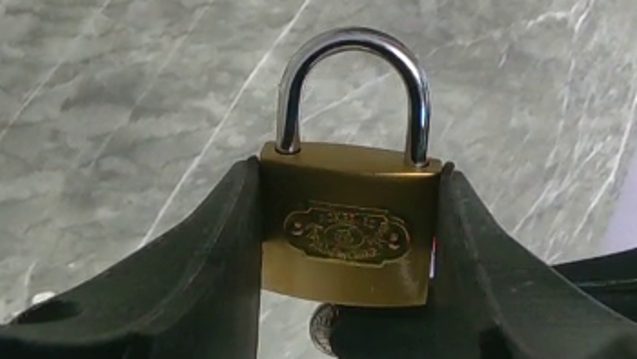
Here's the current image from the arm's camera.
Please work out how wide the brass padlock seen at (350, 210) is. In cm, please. 3.6cm
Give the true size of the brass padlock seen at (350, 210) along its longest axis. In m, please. 0.057m
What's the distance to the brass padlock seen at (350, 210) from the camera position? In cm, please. 14.3cm
